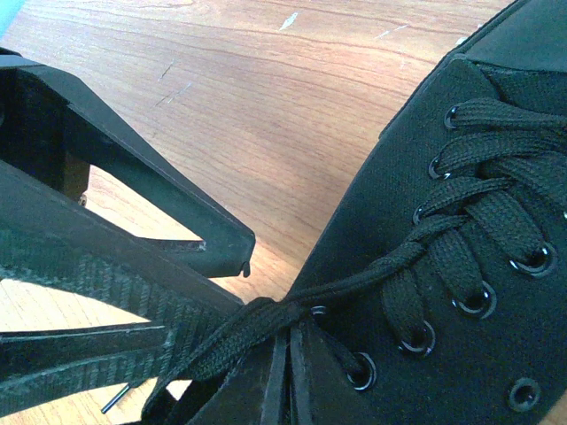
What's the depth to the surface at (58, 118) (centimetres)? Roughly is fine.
9
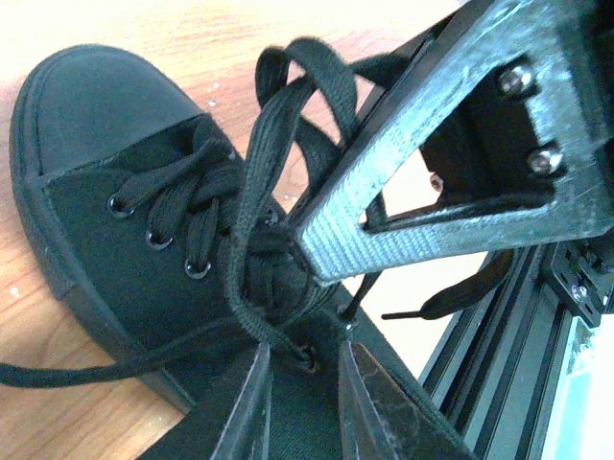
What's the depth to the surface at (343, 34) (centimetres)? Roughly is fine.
32
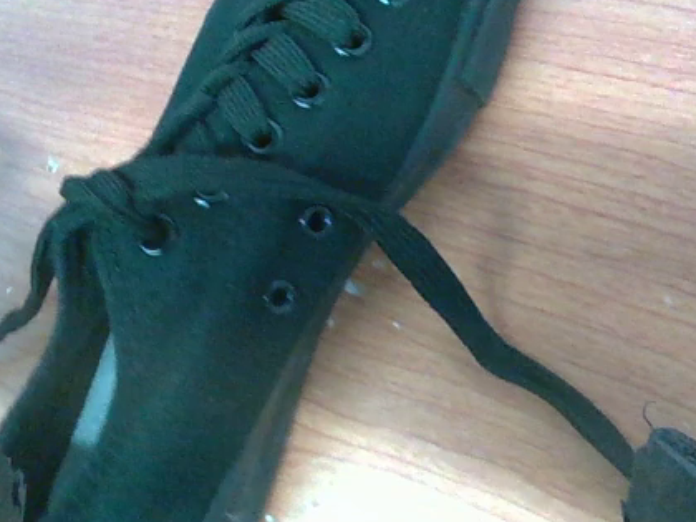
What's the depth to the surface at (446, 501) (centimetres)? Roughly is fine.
17
